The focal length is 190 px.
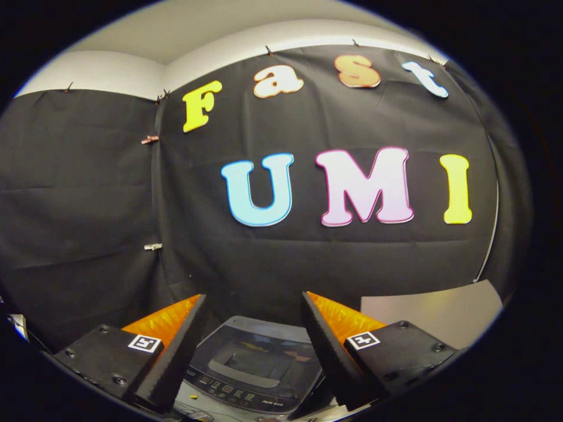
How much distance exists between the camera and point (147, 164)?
3.003 ft

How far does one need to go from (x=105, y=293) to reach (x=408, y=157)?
151.6 cm

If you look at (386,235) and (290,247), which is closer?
(386,235)

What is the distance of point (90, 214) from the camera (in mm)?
567

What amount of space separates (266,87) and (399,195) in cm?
78.4

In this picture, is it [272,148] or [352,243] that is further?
[272,148]

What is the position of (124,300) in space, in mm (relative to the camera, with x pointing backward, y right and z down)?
(-653, -820, 549)

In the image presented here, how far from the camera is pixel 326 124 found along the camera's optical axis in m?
0.671

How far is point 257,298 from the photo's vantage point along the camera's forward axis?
79.7cm

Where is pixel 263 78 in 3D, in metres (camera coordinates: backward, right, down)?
(-0.733, -0.059, -0.755)

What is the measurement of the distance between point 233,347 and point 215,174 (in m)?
0.812

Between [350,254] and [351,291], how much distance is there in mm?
177

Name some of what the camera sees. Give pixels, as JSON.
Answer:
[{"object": "pale grey wall panel", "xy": [437, 316]}, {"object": "grey top-loading washing machine", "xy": [250, 363]}, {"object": "control panel", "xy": [232, 394]}]

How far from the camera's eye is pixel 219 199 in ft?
2.793

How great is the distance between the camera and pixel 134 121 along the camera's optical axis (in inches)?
32.25

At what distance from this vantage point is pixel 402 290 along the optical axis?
23.28 inches

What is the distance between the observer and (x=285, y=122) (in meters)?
0.724

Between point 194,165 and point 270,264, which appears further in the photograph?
point 194,165
